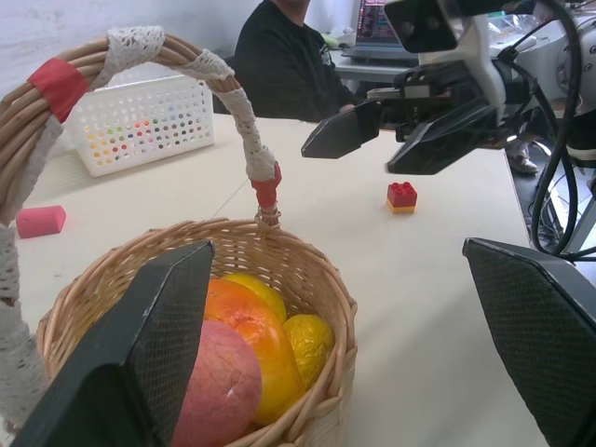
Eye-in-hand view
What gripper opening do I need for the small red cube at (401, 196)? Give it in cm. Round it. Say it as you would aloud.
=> Four centimetres
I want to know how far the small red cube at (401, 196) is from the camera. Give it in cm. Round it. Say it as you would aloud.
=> Forty-nine centimetres
